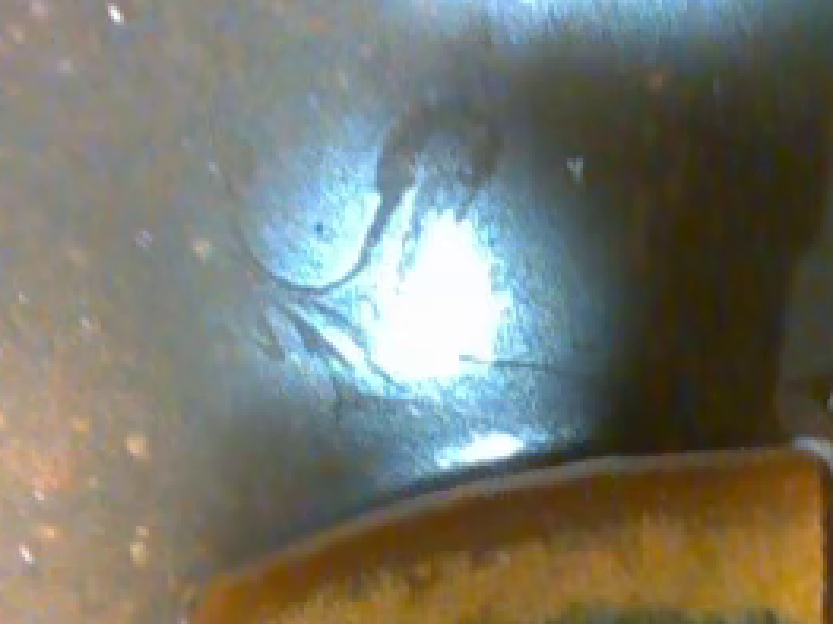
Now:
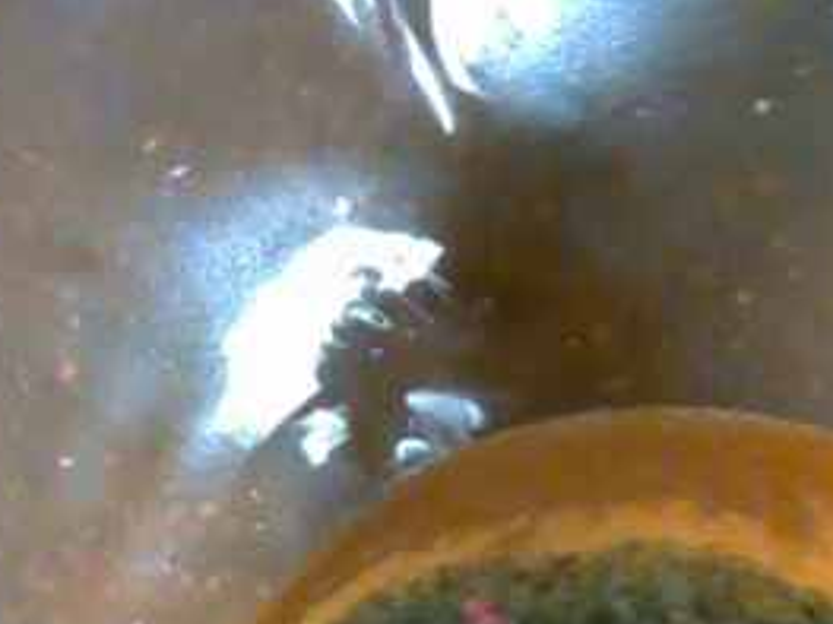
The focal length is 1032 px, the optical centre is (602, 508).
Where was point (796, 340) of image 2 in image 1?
out of view
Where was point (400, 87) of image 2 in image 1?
out of view
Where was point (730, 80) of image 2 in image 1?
out of view
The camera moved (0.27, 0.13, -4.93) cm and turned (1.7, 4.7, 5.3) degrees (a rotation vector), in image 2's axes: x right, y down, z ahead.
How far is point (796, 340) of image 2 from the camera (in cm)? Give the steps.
Match in image 1: out of view, so can't triangulate
Depth ~ 13.7 cm
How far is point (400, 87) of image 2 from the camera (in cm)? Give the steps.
Match in image 1: out of view, so can't triangulate
Depth ~ 12.4 cm
